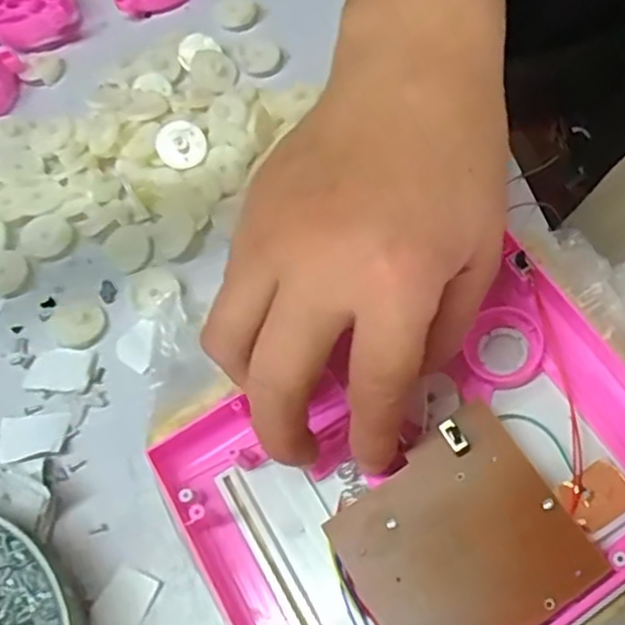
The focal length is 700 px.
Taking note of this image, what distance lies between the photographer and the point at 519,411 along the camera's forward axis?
252 mm

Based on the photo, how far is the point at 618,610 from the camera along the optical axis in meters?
0.208

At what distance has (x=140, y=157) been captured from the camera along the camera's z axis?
373 mm

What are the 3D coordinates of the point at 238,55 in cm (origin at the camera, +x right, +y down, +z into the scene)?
(-3.7, -13.7, 39.1)

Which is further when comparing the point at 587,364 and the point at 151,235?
the point at 151,235

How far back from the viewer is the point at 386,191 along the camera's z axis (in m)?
0.204

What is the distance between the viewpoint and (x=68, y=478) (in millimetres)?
313

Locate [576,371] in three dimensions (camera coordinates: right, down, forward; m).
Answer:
(0.101, 0.023, 0.253)

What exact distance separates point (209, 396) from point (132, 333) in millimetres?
81

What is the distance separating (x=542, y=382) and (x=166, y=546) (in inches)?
6.45

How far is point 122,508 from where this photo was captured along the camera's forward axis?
0.304 meters

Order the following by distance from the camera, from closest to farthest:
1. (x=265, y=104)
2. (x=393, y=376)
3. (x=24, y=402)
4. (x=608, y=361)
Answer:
(x=393, y=376) → (x=608, y=361) → (x=24, y=402) → (x=265, y=104)

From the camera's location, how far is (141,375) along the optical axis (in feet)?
1.077

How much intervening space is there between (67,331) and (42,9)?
7.84 inches

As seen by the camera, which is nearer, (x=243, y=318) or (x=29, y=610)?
(x=243, y=318)

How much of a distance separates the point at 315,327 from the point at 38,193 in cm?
22.2

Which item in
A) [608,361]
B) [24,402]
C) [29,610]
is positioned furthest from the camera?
[24,402]

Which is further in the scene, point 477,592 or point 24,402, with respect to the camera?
point 24,402

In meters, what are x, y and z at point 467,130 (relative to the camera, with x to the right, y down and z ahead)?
(0.049, -0.057, 0.213)

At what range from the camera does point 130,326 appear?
0.341 meters

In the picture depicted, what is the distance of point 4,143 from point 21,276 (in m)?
0.082

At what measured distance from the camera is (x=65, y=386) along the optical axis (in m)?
0.330

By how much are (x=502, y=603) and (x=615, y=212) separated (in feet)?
0.934
